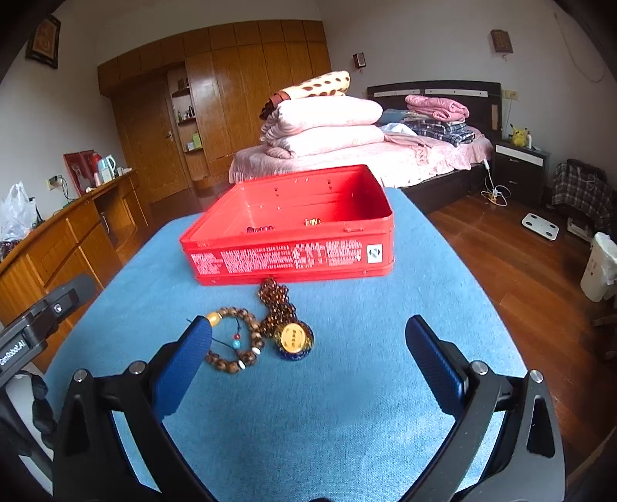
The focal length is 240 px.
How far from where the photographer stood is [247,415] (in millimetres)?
142

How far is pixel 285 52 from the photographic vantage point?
8.909 ft

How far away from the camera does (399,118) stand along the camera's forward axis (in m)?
2.130

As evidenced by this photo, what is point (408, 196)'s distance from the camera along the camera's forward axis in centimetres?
123.5

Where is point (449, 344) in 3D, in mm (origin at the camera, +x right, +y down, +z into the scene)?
(54, 35, 75)

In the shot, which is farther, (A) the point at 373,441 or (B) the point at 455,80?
(B) the point at 455,80

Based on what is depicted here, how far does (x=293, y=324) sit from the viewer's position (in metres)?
0.201

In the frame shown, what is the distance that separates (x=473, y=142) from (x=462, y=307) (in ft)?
6.289

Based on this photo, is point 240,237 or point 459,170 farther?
point 459,170

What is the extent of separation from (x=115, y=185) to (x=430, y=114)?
2.341m

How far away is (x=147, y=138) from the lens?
282.4cm

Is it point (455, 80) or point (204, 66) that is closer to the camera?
point (455, 80)

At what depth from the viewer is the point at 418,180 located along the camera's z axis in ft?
4.034

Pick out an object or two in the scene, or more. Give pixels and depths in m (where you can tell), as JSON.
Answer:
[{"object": "round gold pendant", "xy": [294, 337], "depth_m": 0.191}, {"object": "bed", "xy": [424, 155], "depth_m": 1.208}, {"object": "table", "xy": [347, 406], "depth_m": 0.140}, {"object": "wooden bead bracelet", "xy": [235, 340]}]

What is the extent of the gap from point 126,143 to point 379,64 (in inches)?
157.43

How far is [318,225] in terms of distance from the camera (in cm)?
22.6

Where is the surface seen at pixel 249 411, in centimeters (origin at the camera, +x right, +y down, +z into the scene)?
(-4.5, 11.8, 14.5)

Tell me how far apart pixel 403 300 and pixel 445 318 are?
0.153 ft
